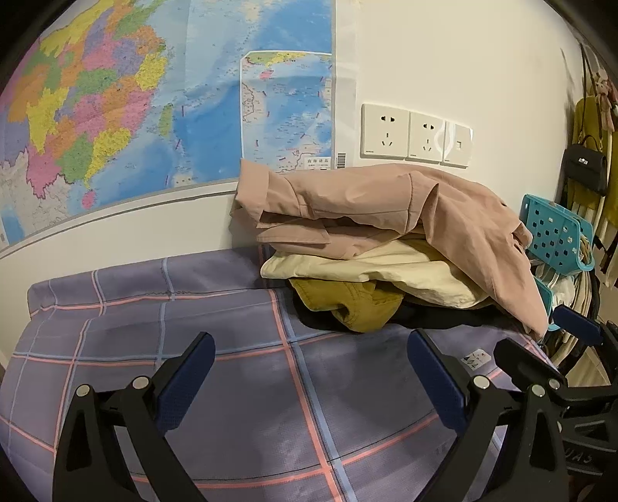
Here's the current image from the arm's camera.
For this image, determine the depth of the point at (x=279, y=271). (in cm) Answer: 28 cm
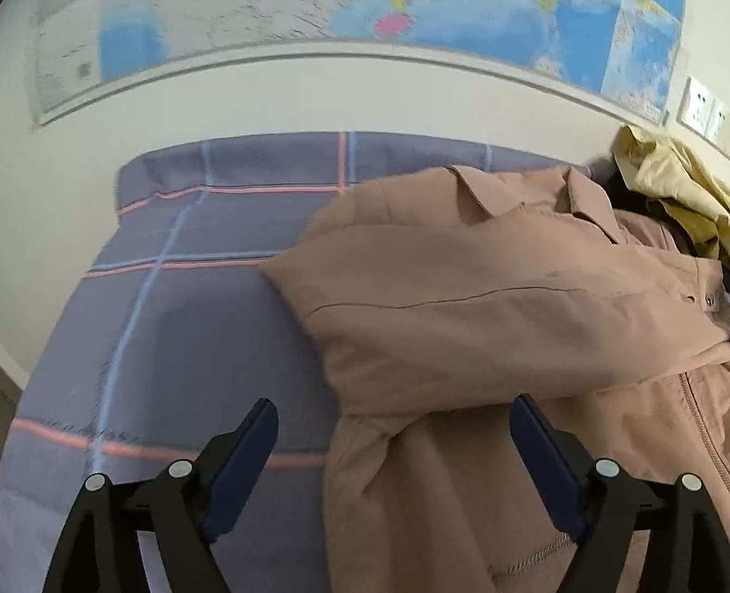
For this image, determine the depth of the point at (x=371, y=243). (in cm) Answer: 20 cm
